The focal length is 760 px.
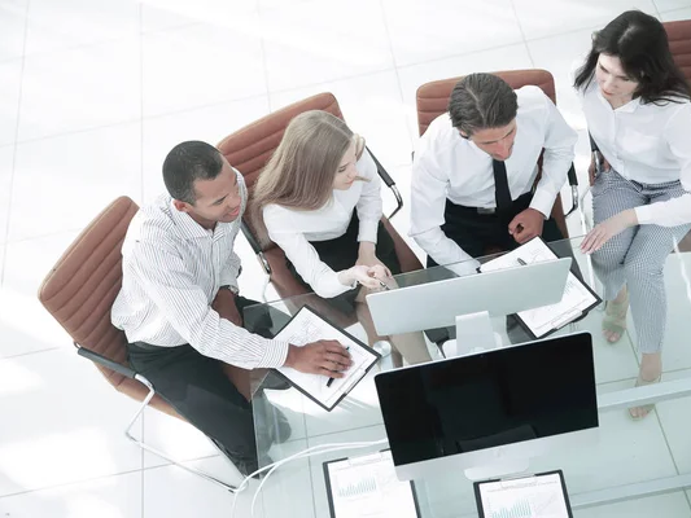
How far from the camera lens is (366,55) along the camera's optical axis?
4.16 metres

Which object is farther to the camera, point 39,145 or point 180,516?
point 39,145

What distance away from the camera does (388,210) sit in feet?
12.0

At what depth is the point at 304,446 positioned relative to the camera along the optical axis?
7.14 ft

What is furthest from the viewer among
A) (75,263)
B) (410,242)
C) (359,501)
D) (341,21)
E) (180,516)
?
(341,21)

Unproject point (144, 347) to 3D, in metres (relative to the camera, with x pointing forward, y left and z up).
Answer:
(2.59, 0.68, -0.30)

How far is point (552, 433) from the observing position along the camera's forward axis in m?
1.86

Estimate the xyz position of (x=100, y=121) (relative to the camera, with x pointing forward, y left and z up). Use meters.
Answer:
(4.18, 1.34, 0.75)

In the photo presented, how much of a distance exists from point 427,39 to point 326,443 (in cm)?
268

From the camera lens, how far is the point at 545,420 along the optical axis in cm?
183

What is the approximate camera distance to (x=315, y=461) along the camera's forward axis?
215cm

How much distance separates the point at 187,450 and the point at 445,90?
1.74 m

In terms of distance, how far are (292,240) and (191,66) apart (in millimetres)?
2155

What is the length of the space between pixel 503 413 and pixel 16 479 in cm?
224

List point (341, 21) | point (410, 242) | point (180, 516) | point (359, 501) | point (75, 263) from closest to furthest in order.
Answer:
point (359, 501)
point (75, 263)
point (180, 516)
point (410, 242)
point (341, 21)

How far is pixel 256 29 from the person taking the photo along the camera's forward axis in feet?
14.4

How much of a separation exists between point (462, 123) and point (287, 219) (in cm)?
65

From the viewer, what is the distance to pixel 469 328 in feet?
6.19

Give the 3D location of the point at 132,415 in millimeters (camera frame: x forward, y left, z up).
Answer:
(3225, 896, -659)

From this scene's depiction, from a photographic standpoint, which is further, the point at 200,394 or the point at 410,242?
the point at 410,242

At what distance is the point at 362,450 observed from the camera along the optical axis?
6.96 feet

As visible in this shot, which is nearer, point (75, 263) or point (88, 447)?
point (75, 263)

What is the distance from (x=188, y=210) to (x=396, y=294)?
84 cm
